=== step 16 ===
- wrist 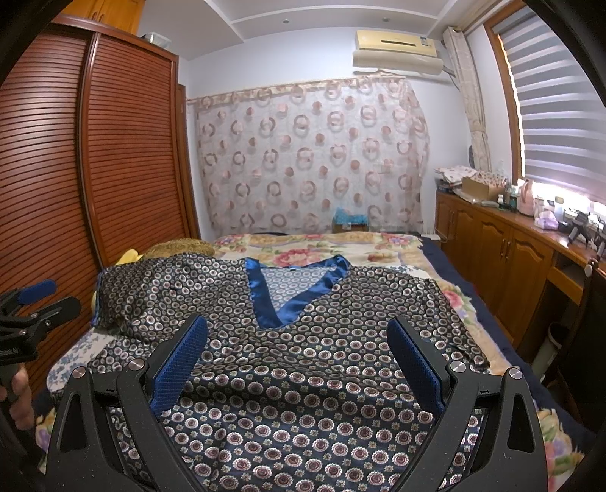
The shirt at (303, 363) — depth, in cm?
25.9 cm
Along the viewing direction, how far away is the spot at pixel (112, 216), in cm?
78.8 cm
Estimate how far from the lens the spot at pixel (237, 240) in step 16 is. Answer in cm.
156.4 cm
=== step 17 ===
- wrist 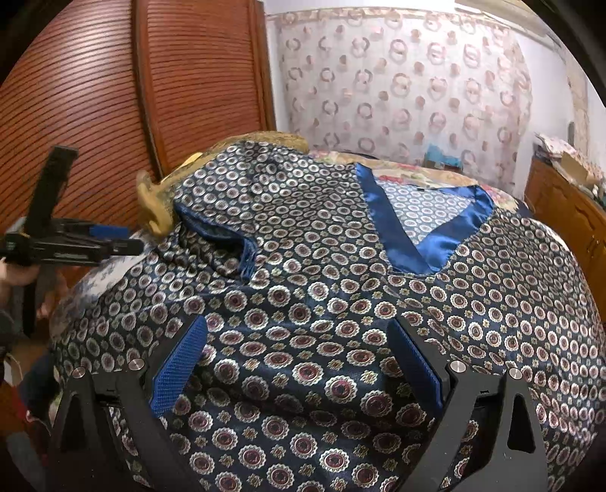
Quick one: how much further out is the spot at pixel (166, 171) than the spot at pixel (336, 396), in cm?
65.4 cm
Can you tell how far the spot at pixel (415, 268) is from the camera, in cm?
19.9 cm
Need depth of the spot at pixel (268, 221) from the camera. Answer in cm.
26.8 cm
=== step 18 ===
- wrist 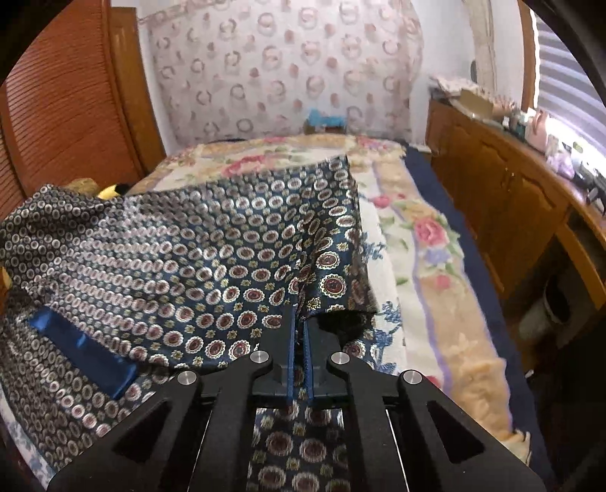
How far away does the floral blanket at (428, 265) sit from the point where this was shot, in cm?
52.9 cm
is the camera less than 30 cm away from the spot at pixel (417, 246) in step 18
No
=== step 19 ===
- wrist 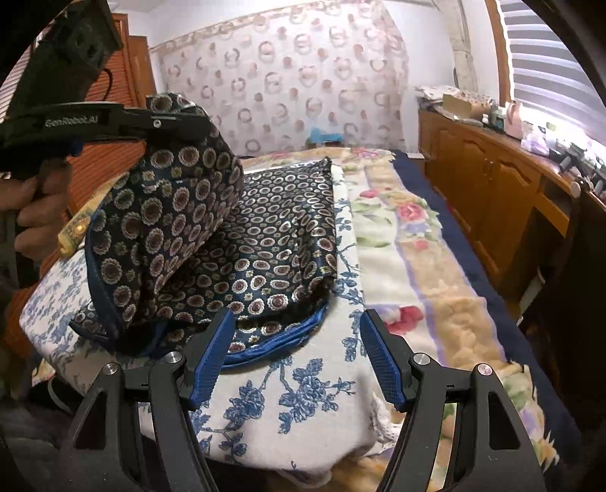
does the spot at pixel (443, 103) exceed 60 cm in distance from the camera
Yes
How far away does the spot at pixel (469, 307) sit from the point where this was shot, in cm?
40.3 cm
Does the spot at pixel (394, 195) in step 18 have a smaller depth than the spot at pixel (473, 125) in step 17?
Yes
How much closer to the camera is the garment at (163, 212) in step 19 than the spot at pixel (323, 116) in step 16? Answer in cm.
173.8 cm
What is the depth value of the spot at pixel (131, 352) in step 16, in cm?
27.1 cm
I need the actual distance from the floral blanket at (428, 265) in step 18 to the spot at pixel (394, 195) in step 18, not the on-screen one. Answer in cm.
33.3 cm
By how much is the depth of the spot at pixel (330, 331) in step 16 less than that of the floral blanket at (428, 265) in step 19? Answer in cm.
22.7 cm
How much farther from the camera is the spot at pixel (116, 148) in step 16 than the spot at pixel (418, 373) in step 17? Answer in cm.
68.2 cm
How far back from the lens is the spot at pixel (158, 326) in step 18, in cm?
15.7 cm
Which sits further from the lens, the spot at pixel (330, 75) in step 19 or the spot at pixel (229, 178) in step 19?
The spot at pixel (330, 75) in step 19
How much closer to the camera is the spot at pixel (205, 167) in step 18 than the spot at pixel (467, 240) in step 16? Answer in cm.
37.7 cm
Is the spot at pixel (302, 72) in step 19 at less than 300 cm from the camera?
Yes
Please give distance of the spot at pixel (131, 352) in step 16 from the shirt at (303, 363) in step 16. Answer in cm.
26.7 cm
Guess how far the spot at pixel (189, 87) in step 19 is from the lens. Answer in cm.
168.0 cm
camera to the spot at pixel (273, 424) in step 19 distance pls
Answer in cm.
11.4 cm
